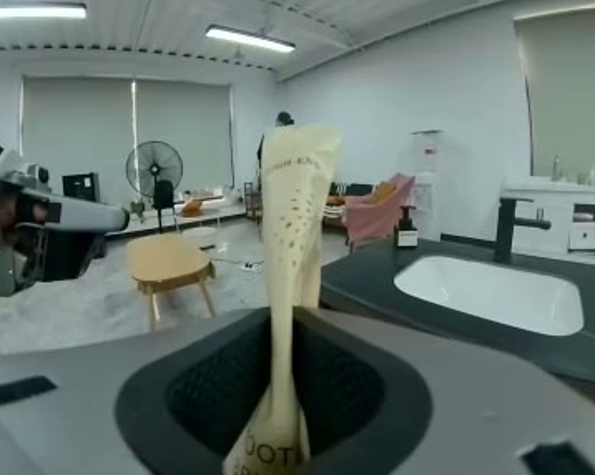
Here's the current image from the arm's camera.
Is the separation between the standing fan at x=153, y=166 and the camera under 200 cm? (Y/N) N
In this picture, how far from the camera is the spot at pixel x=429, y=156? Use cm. 256.9
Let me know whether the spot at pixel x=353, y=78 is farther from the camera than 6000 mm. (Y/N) N
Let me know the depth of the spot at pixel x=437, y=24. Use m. 2.124
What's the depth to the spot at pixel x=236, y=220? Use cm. 452.7
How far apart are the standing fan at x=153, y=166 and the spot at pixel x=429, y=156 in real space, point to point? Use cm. 351.6
